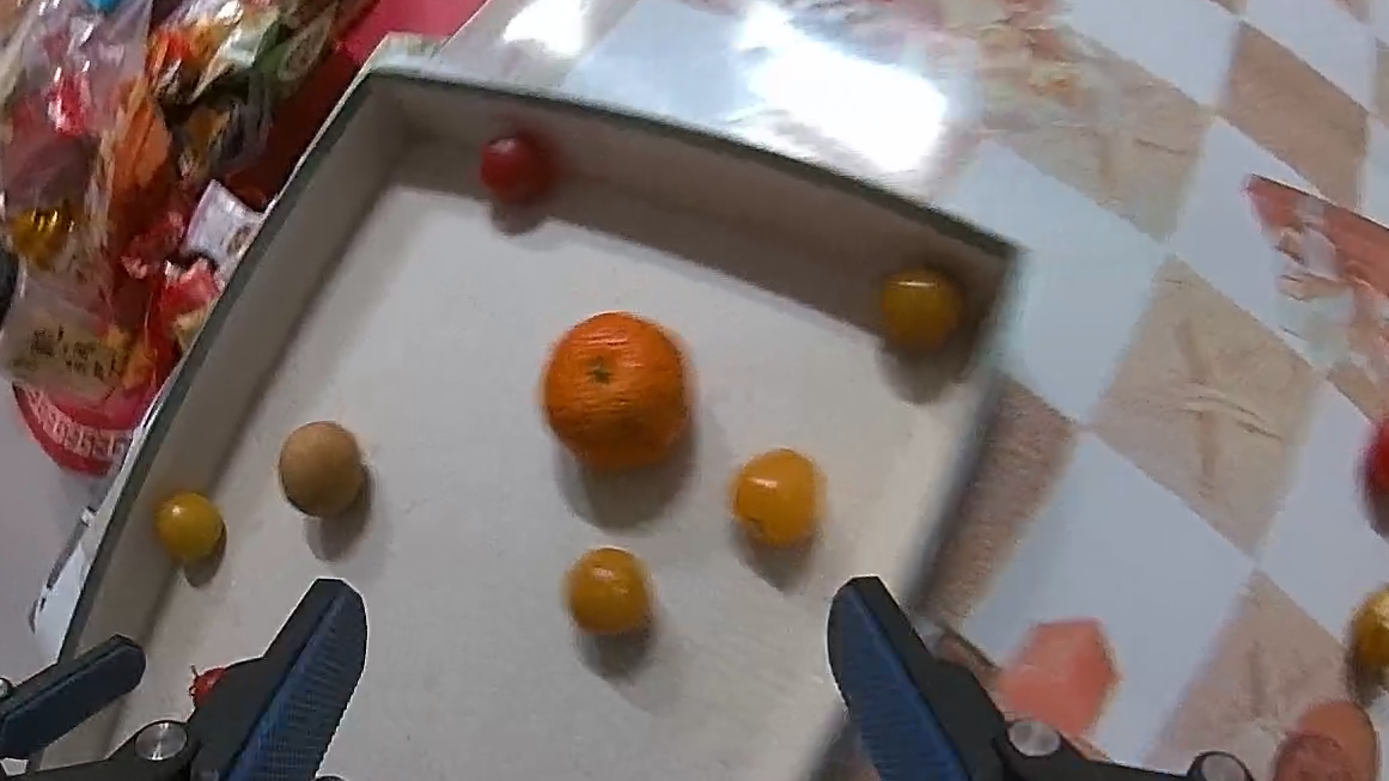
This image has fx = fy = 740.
Does the big orange seen at 616,391 measure over 20mm across?
yes

Which way, up or down in the image, would the orange tomato seen at 610,591 have to slide to end up at the big orange seen at 616,391?
up

